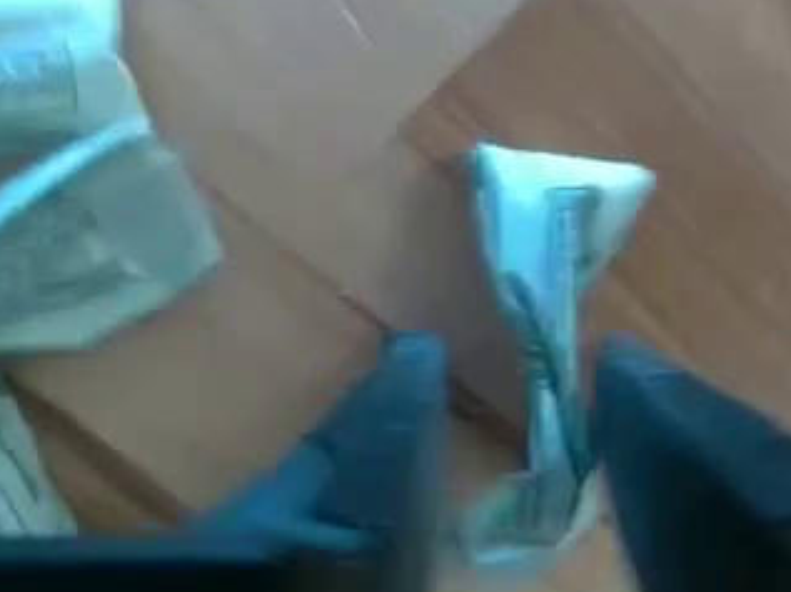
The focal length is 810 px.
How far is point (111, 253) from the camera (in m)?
0.089
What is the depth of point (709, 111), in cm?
10.0
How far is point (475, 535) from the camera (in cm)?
10.1
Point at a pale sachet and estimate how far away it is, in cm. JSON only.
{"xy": [555, 203], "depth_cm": 8.9}
